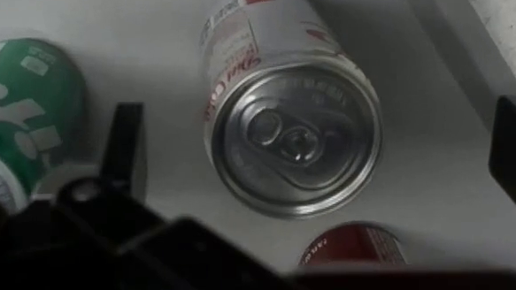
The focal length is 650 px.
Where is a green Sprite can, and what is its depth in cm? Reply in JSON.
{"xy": [16, 94], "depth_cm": 23.6}
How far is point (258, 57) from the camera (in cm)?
20.1
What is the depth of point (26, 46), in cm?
28.1
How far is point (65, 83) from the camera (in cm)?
27.9
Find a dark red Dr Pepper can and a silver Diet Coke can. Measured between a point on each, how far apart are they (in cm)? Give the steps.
Dark red Dr Pepper can: at (354, 245), depth: about 30.5 cm
Silver Diet Coke can: at (272, 37), depth: about 21.3 cm
Difference in the image plane: about 10.8 cm
Depth difference = 30.5 - 21.3 = 9.2 cm
Distance = sqrt(difference in the image plane^2 + depth difference^2) = sqrt(10.8^2 + 9.2^2) = 14.2 cm
